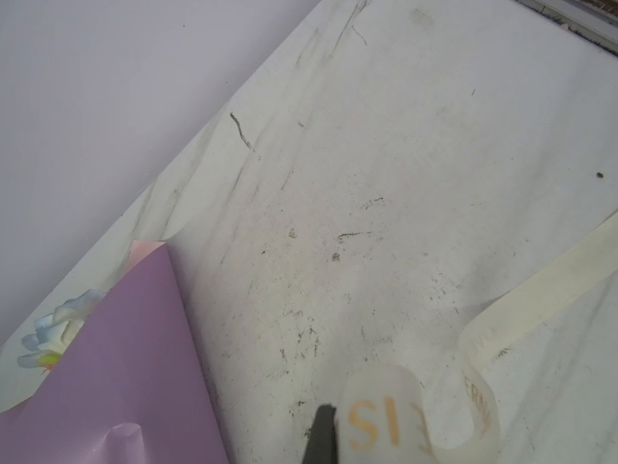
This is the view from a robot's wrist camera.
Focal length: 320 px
**Question:** Now find how far the spot at (103, 340) is from the spot at (201, 277).
(a) 110 millimetres
(b) 238 millimetres
(c) 162 millimetres
(d) 351 millimetres
**Answer:** a

**Question:** Estimate how far from the lens the spot at (201, 277) is.
(a) 372 millimetres
(b) 227 millimetres
**Answer:** a

**Question:** Is the distance from the camera to the spot at (4, 217) greater than the distance to the spot at (25, 53)?
(a) Yes
(b) No
**Answer:** a

**Question:** Determine whether the spot at (375, 311) is located at a distance greater than 200 millimetres from the camera.
(a) No
(b) Yes
**Answer:** b

**Question:** Is the spot at (103, 340) more remote from the camera than the spot at (190, 151)?
(a) No
(b) Yes
**Answer:** a

**Question:** Next, the distance between the spot at (190, 151) and the spot at (130, 318).
(a) 226 millimetres
(b) 461 millimetres
(c) 942 millimetres
(d) 111 millimetres
**Answer:** a

**Question:** From the camera's point of view, is the spot at (130, 318) more than 800 millimetres away?
(a) Yes
(b) No
**Answer:** b

**Question:** Measure the spot at (25, 53) to the spot at (4, 217), straight line.
(a) 209 millimetres
(b) 97 millimetres
**Answer:** a

